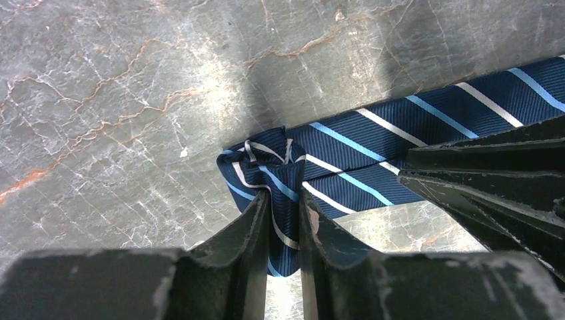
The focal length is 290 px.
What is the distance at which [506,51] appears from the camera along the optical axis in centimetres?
14.1

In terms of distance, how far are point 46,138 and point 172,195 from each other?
2.80 inches

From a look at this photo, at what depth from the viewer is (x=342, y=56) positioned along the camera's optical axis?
140 millimetres

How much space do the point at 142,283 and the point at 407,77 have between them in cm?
14.8

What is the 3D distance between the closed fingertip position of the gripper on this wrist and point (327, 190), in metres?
0.033

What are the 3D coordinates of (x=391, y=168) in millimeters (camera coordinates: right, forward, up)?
(60, 165, -4)

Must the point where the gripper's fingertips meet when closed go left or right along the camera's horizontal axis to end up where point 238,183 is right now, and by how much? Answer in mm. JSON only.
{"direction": "left", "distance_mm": 23}

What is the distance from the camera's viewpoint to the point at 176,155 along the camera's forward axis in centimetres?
16.0

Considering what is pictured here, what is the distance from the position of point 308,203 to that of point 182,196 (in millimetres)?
89

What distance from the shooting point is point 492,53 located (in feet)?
0.465

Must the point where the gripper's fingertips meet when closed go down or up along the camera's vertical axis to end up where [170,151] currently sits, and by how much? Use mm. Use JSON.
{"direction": "up", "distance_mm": 24}

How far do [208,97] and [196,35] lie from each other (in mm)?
29

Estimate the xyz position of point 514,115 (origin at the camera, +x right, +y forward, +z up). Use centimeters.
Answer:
(12.1, 15.3, 2.4)

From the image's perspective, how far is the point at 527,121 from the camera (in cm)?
15.5

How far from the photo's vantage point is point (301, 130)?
0.504 ft

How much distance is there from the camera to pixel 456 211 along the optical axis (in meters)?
0.143

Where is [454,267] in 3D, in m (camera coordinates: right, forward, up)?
(0.019, 0.033, -0.012)

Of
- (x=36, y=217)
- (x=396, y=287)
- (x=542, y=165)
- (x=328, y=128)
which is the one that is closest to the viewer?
(x=396, y=287)

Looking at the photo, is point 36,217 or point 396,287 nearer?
point 396,287

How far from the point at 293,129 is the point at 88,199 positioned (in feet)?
0.424

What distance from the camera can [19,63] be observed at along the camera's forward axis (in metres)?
0.135

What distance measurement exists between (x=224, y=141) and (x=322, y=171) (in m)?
0.057

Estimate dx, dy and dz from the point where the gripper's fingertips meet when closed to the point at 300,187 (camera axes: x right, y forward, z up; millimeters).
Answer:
(8, -18, 6)

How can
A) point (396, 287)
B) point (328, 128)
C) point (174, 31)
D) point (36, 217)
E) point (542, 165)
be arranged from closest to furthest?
point (396, 287) < point (542, 165) < point (174, 31) < point (328, 128) < point (36, 217)

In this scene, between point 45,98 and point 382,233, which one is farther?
point 382,233

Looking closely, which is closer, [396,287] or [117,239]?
[396,287]

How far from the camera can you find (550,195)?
9.0 centimetres
